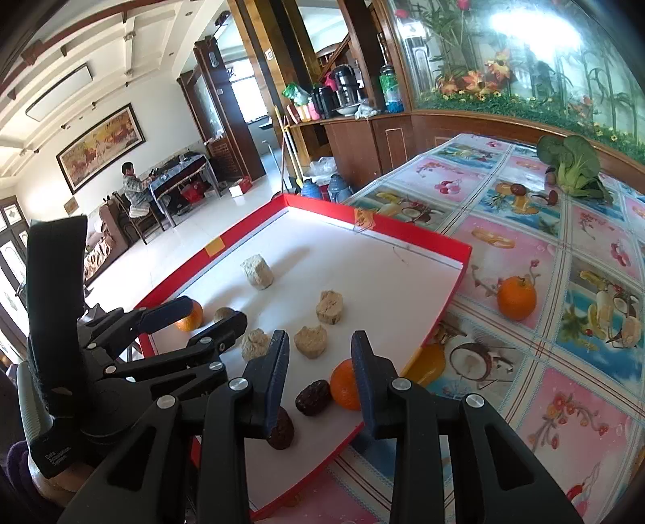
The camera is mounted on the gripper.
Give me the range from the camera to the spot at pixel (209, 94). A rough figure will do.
about 2774 mm
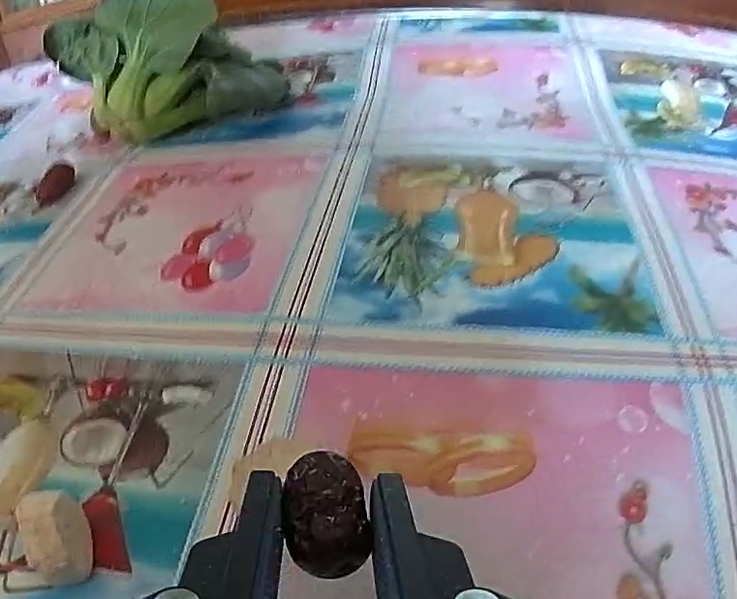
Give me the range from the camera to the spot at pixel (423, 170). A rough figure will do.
about 287 mm
